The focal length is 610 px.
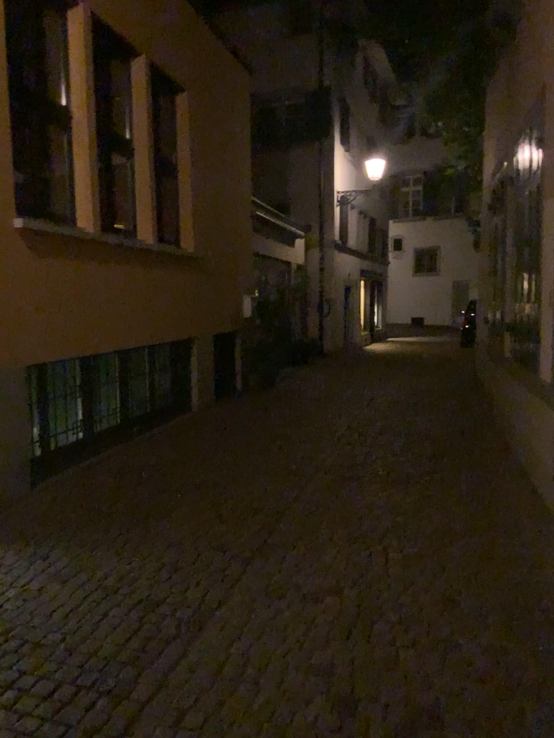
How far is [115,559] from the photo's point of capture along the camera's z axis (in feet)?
11.8

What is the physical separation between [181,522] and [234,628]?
1.41 metres

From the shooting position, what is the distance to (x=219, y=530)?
4.08 meters

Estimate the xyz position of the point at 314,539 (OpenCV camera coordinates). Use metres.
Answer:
(0.25, 1.14, 3.91)

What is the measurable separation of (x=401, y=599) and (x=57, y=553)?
6.67 feet

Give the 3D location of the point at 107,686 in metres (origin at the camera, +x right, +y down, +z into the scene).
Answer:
(-0.68, 1.31, 2.47)

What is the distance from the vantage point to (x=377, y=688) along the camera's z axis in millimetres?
2420

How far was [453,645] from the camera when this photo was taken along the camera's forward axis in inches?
106

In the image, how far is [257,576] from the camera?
3.42 m

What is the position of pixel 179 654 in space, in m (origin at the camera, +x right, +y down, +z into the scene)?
(-0.43, 1.29, 2.69)

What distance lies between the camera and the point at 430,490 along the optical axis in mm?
4770

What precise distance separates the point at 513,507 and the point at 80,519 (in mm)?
3011

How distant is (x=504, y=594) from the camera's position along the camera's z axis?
3100mm

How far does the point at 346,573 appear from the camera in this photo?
3414mm

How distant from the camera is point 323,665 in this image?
258 centimetres
